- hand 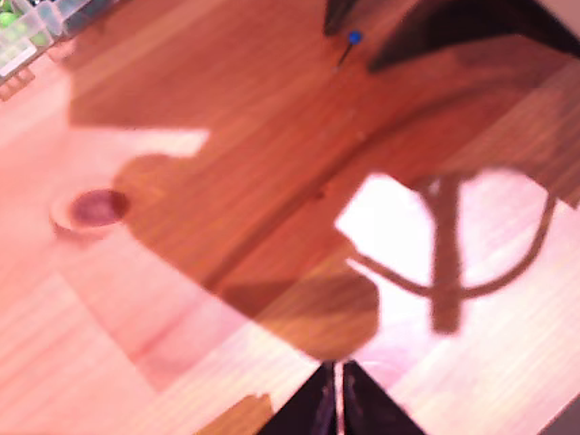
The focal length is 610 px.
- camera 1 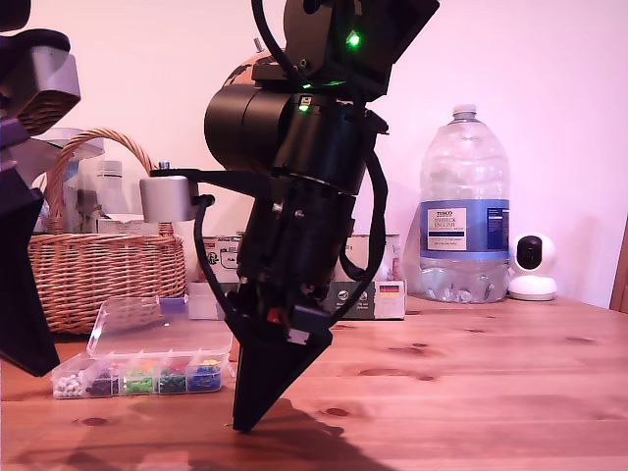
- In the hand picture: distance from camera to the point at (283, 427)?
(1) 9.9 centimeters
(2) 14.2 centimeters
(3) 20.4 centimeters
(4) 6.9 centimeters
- 1
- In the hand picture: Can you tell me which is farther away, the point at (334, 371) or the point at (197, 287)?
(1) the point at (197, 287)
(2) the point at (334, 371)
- 1
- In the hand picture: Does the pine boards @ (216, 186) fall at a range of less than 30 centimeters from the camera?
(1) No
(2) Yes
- 2
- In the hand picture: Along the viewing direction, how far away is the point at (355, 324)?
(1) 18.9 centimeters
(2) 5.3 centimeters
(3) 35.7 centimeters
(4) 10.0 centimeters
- 1
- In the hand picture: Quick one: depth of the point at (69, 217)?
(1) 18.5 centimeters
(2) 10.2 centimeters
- 1
